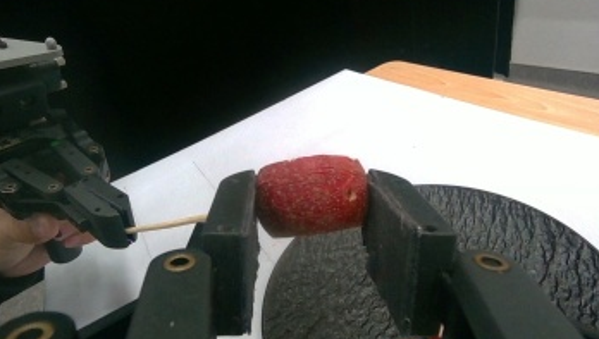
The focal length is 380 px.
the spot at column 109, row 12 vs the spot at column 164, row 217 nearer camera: the spot at column 164, row 217
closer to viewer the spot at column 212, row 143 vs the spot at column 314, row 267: the spot at column 314, row 267
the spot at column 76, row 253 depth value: 10.9 inches
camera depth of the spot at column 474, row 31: 49.7 inches
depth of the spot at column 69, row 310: 12.8 inches
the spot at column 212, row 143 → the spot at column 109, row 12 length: 12.7 inches
